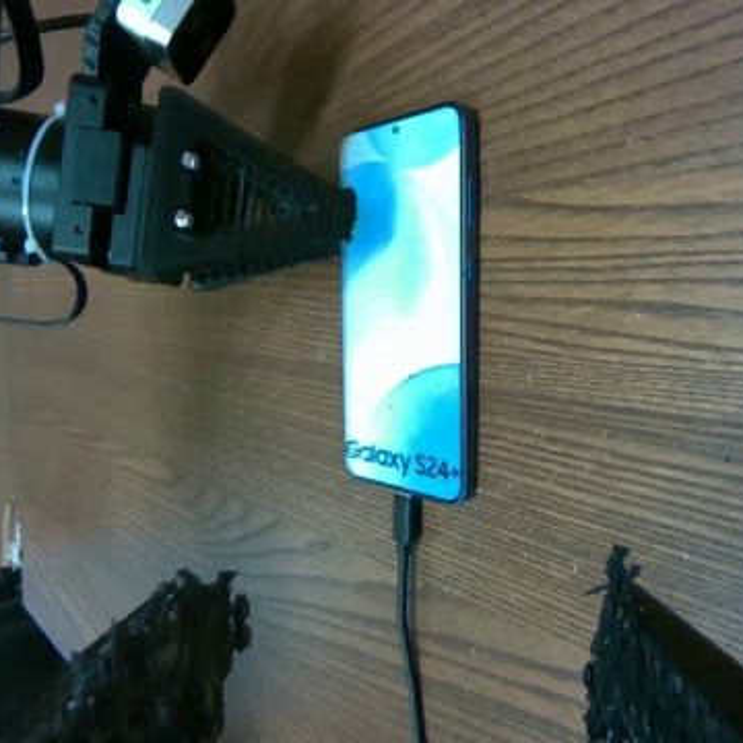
- What offset, measured in the gripper's frame, separates the fingertips from the phone at (x=409, y=155)? Report lengths in cm. No need to be exact.
= left 1, up 4, forward 21
